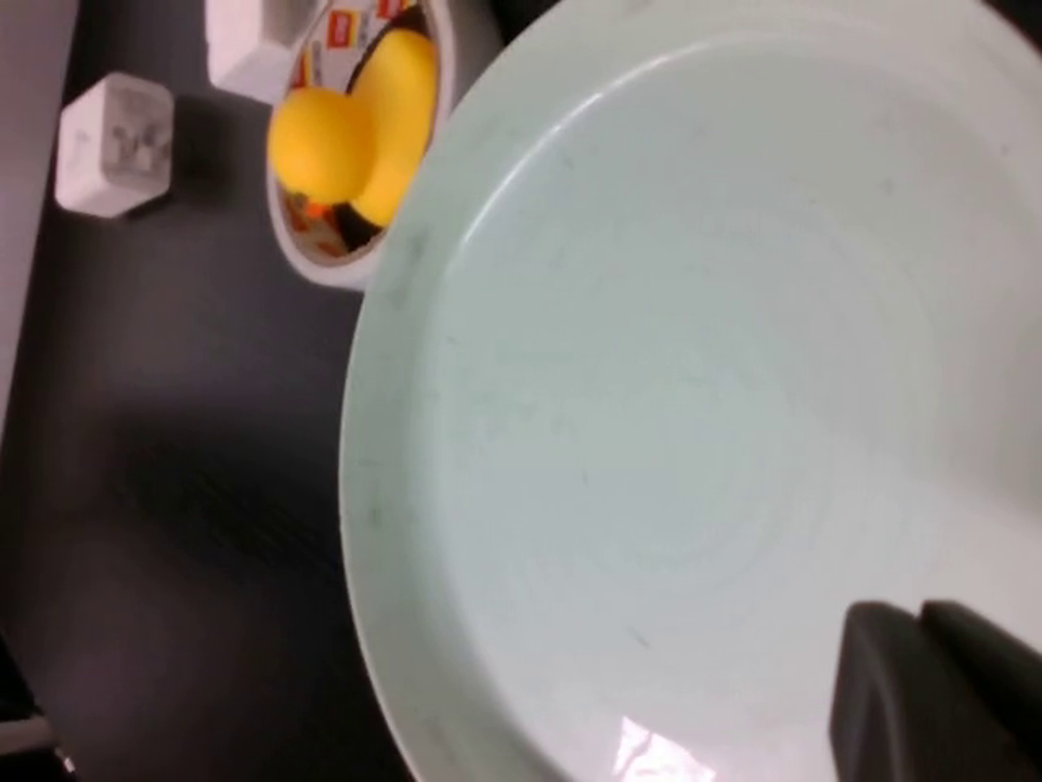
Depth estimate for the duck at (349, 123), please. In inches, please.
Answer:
Close to 10.5 in.
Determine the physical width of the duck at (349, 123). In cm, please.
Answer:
About 4.2 cm across.
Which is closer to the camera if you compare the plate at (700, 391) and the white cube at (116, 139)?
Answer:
That would be the plate.
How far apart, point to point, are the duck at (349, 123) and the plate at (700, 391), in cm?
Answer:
12.4 cm
